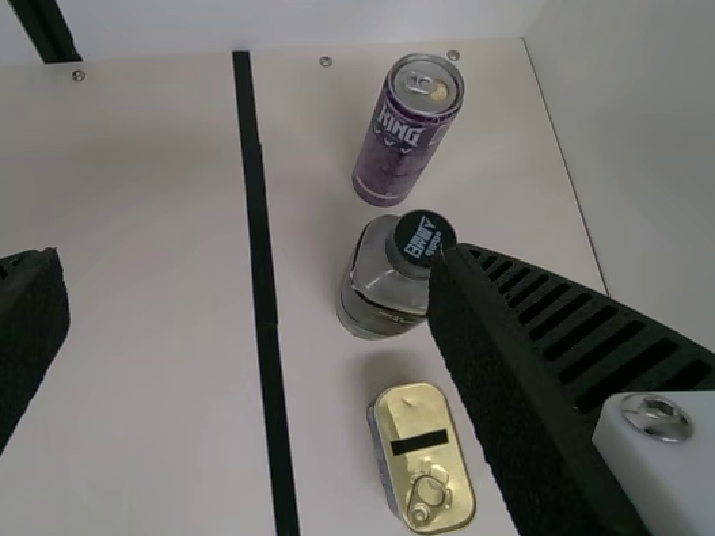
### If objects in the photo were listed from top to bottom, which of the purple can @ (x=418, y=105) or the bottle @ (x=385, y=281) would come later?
the bottle

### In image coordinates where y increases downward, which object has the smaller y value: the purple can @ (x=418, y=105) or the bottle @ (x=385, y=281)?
the purple can

